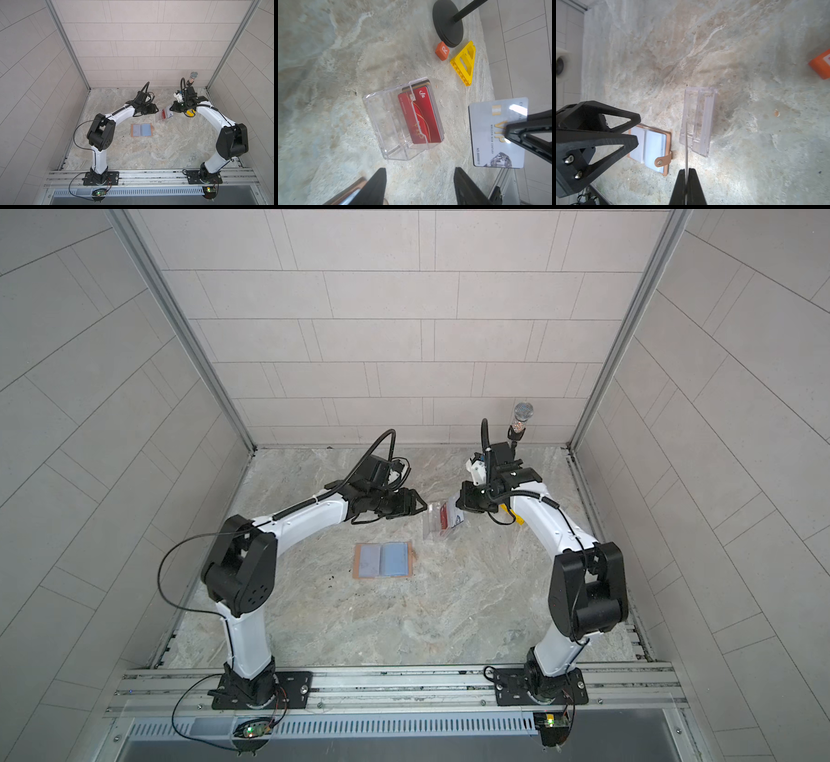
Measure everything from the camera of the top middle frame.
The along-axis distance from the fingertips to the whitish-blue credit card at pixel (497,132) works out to 6.4 centimetres.
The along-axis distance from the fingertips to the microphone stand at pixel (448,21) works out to 31.9 centimetres.
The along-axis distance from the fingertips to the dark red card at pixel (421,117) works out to 10.3 centimetres.
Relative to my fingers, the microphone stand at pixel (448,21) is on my right.
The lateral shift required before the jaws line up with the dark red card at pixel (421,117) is 0.2 centimetres to the right.
